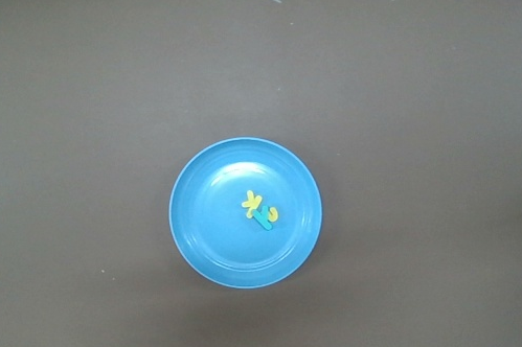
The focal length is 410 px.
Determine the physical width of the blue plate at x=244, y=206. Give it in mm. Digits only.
197
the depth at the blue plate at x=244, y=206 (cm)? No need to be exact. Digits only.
54
